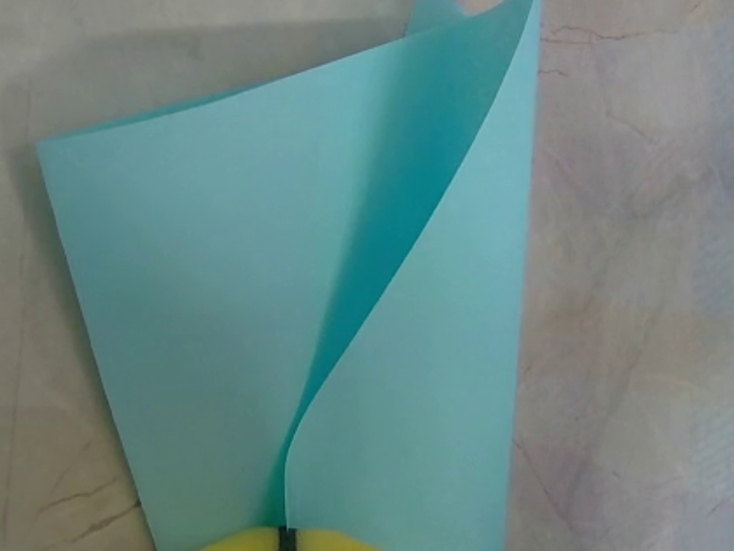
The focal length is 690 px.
estimated 3D distance, the paper near 242,306 to the surface at 362,453: 29 mm.
depth at the surface at 523,165: 106 mm.
farther one between the surface at 535,182 and the surface at 458,210: The surface at 535,182.
the surface at 402,350 camera distance: 97 mm.
the paper near 242,306 range from camera: 81 mm.
